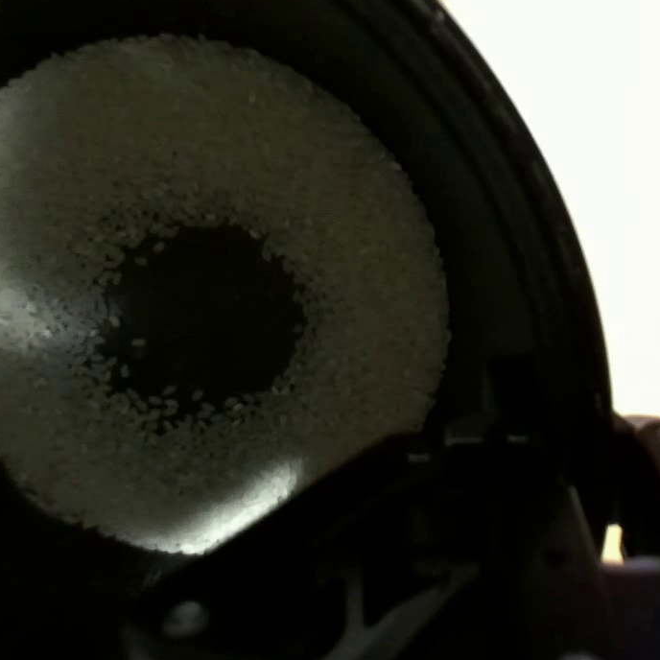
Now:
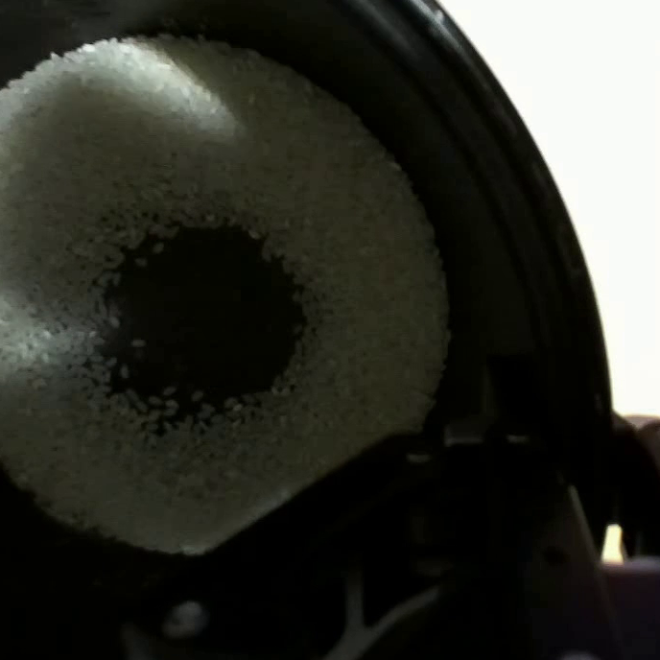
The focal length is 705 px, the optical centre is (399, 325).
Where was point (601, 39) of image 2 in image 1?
[587, 40]
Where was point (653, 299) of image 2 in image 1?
[611, 300]
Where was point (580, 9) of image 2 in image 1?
[570, 7]
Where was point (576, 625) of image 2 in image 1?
on the gripper
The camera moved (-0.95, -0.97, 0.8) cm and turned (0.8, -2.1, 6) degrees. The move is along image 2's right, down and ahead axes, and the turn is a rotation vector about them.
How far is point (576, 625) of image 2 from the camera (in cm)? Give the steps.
Same point in image 1: it moves with the camera, so can't triangulate
Depth by eye: about 7.5 cm
